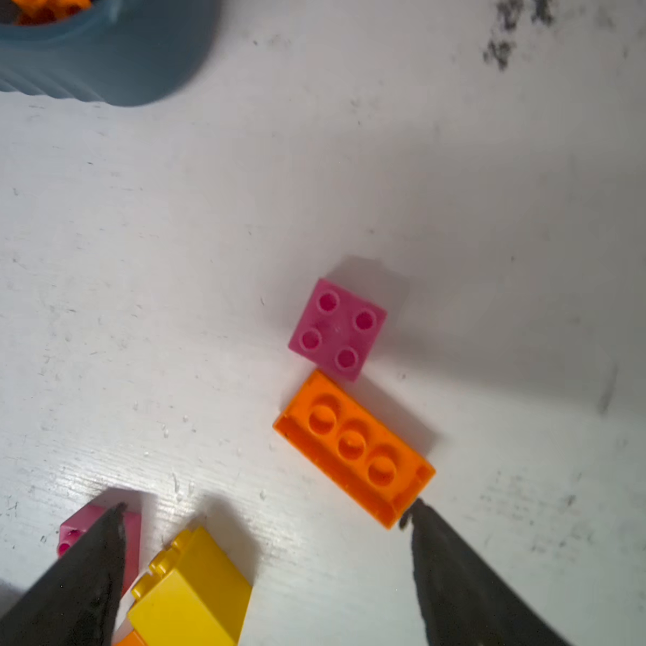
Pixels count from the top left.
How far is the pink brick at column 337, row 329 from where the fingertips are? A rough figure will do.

8 centimetres

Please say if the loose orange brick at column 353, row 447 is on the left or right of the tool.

right

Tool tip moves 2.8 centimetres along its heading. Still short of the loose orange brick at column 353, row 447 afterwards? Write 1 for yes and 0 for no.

1

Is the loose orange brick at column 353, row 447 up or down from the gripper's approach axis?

down

